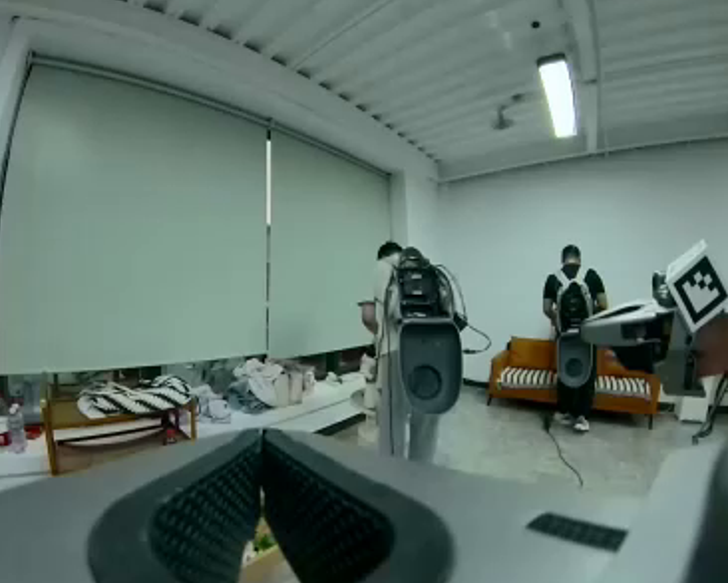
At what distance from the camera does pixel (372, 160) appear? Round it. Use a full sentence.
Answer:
Pixel (372, 160) is at a depth of 3.10 meters.
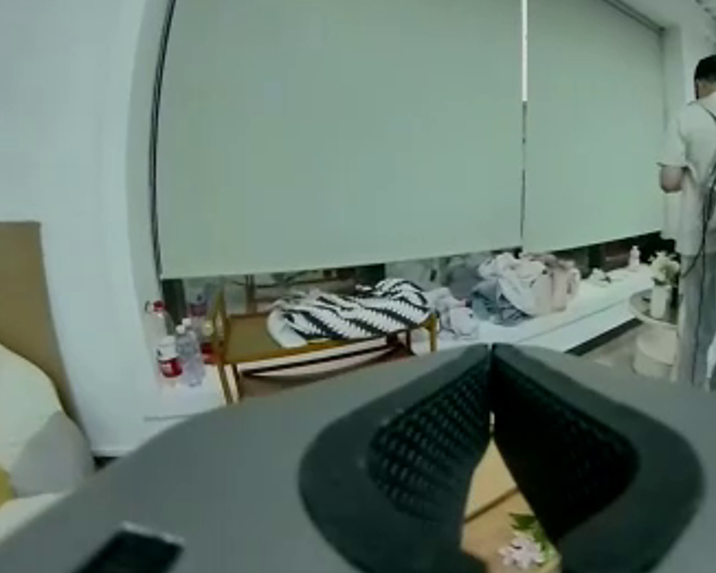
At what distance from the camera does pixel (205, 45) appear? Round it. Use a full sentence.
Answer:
Pixel (205, 45) is at a depth of 1.13 meters.
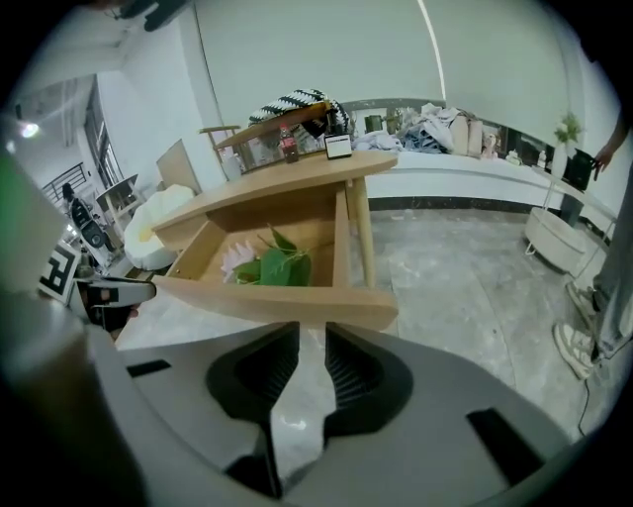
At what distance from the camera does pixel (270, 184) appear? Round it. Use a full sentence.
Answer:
Pixel (270, 184) is at a depth of 0.26 meters.
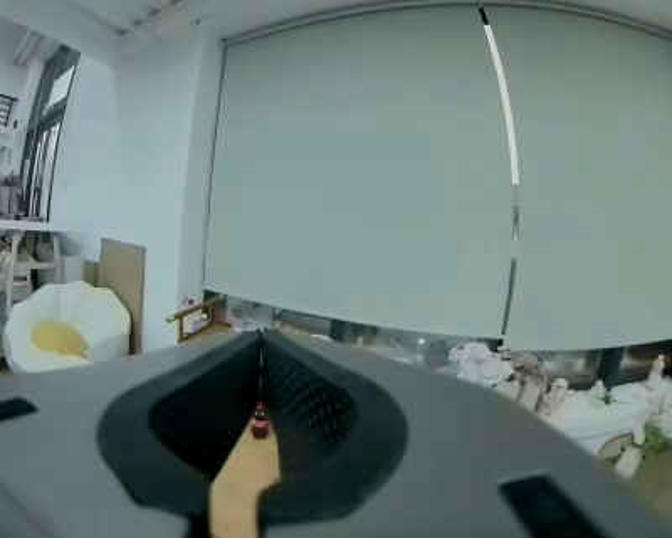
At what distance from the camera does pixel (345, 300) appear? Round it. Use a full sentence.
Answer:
Pixel (345, 300) is at a depth of 1.37 meters.
